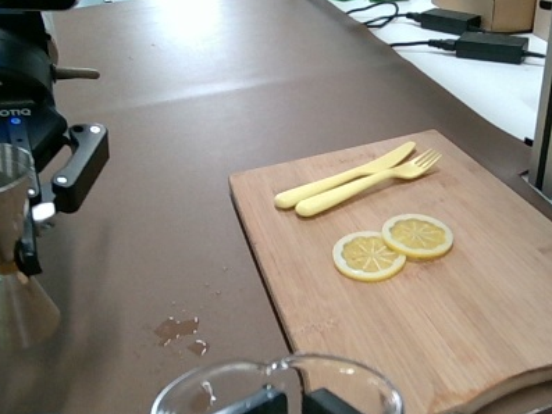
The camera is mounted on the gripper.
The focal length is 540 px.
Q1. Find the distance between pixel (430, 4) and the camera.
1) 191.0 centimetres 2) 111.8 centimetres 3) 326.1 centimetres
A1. 2) 111.8 centimetres

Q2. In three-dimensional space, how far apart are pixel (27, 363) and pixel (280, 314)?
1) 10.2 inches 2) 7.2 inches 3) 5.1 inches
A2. 2) 7.2 inches

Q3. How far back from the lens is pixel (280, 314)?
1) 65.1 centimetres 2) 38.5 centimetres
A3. 2) 38.5 centimetres

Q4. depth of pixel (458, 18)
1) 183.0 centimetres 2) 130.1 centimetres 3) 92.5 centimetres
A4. 3) 92.5 centimetres

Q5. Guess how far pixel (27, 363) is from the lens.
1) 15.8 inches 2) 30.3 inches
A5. 1) 15.8 inches

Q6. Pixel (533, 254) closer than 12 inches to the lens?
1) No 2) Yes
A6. 1) No

